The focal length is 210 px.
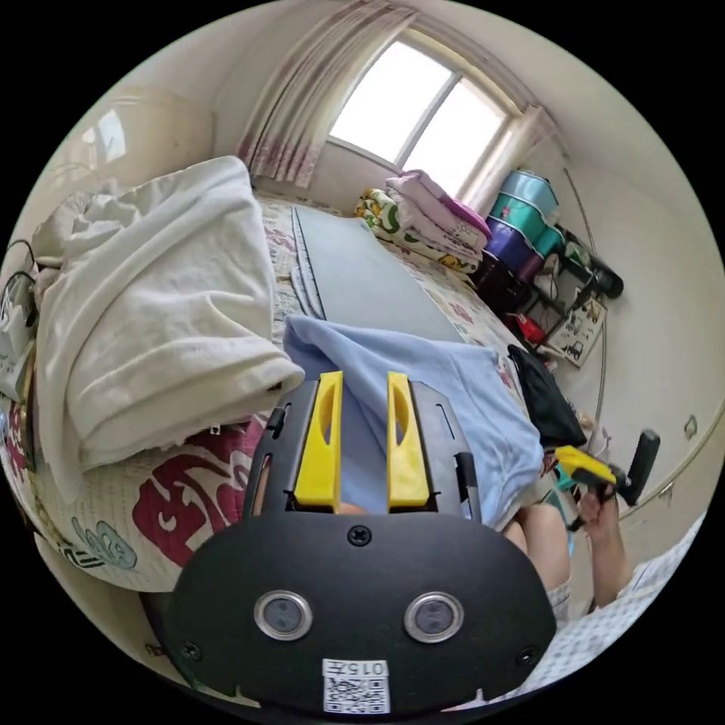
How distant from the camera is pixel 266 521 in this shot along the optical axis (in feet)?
0.154

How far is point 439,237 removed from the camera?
54.44 inches

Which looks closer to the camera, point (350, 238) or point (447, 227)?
point (350, 238)

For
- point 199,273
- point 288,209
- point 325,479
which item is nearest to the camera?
point 325,479

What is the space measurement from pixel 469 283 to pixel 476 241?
0.436 meters

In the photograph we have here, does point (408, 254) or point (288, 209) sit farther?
point (408, 254)

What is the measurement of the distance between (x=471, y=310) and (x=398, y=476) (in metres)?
1.347

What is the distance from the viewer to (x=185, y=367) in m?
0.103

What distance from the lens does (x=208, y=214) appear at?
14.0 cm

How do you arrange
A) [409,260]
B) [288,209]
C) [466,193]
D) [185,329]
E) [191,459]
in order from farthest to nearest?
[466,193] → [409,260] → [288,209] → [191,459] → [185,329]

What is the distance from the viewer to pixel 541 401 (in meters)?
0.646

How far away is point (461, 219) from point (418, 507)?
6.177 ft

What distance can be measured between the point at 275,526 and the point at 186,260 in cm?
20.6

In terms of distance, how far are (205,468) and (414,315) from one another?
0.635 metres

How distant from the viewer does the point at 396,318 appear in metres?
0.572

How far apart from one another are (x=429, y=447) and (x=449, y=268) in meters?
1.959

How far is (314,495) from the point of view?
61 millimetres

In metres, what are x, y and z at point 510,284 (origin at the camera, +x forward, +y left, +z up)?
(1.986, -1.687, 0.969)

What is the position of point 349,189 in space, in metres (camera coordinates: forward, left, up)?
(1.574, 0.140, 1.689)

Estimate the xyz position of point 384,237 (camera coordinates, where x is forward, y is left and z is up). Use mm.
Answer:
(1383, -146, 961)

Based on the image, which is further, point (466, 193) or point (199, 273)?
point (466, 193)

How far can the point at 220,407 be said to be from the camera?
0.128m

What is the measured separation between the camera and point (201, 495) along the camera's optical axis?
15.8cm
